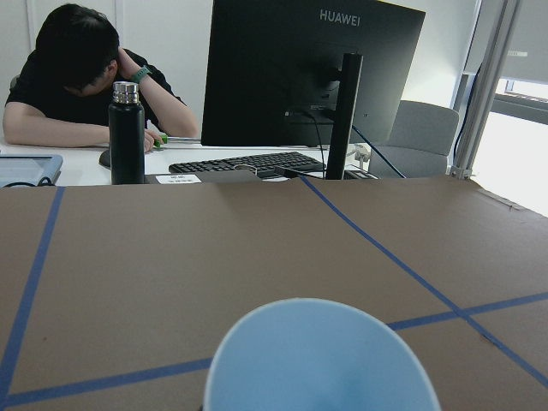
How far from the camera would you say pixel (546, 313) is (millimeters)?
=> 423 millimeters
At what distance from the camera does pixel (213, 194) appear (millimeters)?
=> 628 millimeters
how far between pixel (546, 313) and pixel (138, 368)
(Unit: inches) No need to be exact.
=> 16 inches
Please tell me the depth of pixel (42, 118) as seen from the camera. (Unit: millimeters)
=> 1088 millimeters
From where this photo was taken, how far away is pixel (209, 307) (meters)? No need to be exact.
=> 0.37 meters
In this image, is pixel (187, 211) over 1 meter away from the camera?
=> no
